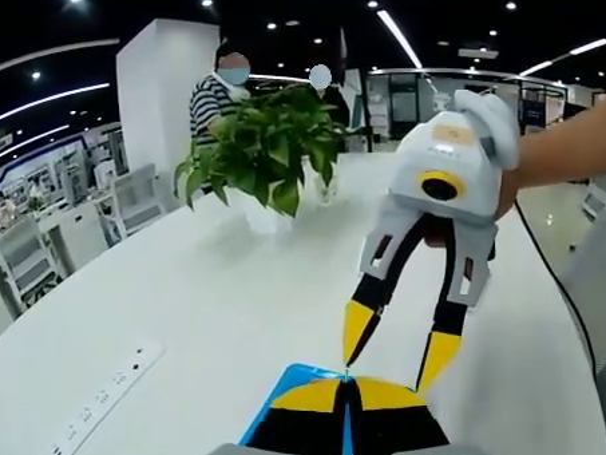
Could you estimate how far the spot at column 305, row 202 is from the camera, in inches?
34.9
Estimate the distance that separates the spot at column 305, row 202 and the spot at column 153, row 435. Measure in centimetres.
75.5
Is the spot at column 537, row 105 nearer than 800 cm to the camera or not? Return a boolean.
True
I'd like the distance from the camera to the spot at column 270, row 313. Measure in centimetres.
40.7
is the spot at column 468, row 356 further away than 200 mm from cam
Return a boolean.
True
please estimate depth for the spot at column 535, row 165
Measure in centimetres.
18.6
